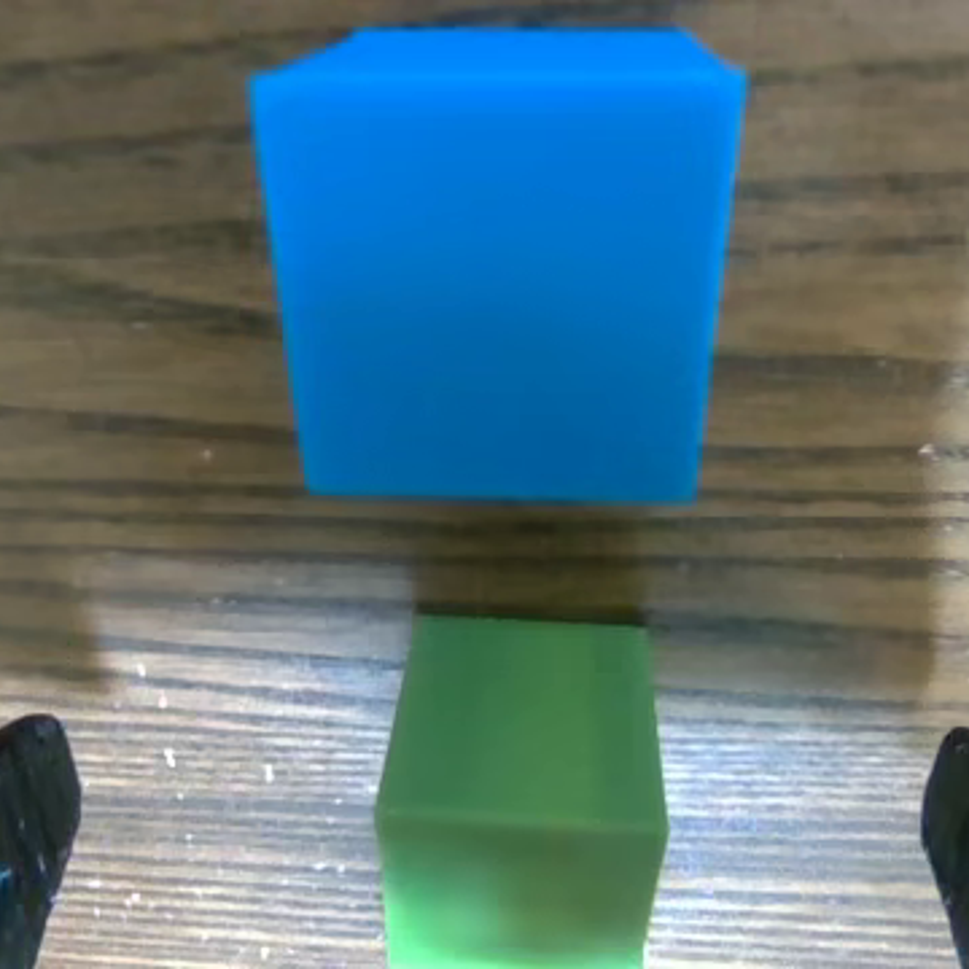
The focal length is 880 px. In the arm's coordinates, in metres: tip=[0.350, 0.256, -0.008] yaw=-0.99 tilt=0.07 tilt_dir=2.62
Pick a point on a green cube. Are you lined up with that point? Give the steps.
Green cube: pixel (526, 790)
Spot straight below the gripper: (497, 764)
Error right in the image ~ 0.004 m
Error up in the image ~ 0.014 m, after correcting for the viewing angle (in raw pixels, the point is below the landing spot)
Image right, in the arm's axes = (cos(yaw), sin(yaw)) = (cos(-0.99), sin(-0.99)) = (0.549, -0.836)
Image up, in the arm's axes = (-sin(yaw), cos(yaw)) = (0.836, 0.549)
Move = error right * image right + error up * image up = 0.004 * (0.549, -0.836) + 0.014 * (0.836, 0.549) = (0.014, 0.004) m
Target = tip + move = (0.350, 0.256) + (0.014, 0.004) = (0.364, 0.260) m
Length of the move = sqrt(0.014**2 + 0.004**2) = 0.015 m
Lined up (within 0.02 m)? 0.015 < 0.02, so yes
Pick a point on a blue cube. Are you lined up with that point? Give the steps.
Blue cube: pixel (501, 162)
Spot straight below the gripper: (497, 764)
Error right in the image ~ 0.001 m
Error up in the image ~ 0.067 m
Image right, in the arm's axes = (cos(yaw), sin(yaw)) = (cos(-0.99), sin(-0.99)) = (0.549, -0.836)
Image up, in the arm's axes = (-sin(yaw), cos(yaw)) = (0.836, 0.549)
Move = error right * image right + error up * image up = 0.001 * (0.549, -0.836) + 0.067 * (0.836, 0.549) = (0.057, 0.036) m
Target = tip + move = (0.350, 0.256) + (0.057, 0.036) = (0.407, 0.292) m
Length of the move = sqrt(0.057**2 + 0.036**2) = 0.067 m
Lined up (within 0.02 m)? 0.067 >= 0.02, so no
